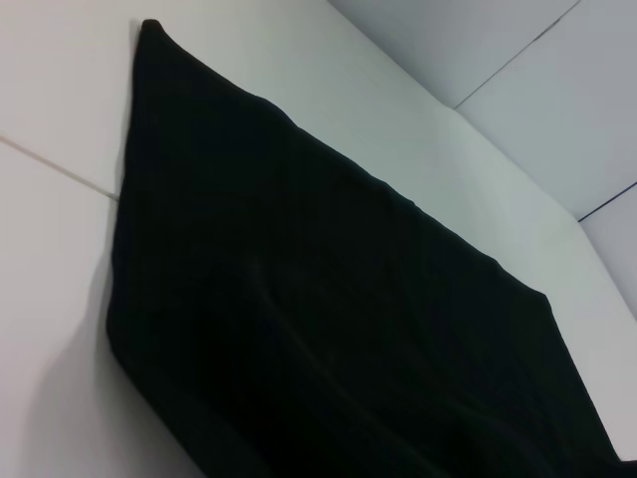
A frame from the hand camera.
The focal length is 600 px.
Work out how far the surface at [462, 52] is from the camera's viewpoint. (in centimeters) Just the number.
88.2
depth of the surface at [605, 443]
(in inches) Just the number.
22.2
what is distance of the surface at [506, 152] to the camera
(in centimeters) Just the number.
102.4
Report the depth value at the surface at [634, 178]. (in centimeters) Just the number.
109.7
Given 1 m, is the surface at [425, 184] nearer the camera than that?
Yes
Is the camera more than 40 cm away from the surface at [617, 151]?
Yes
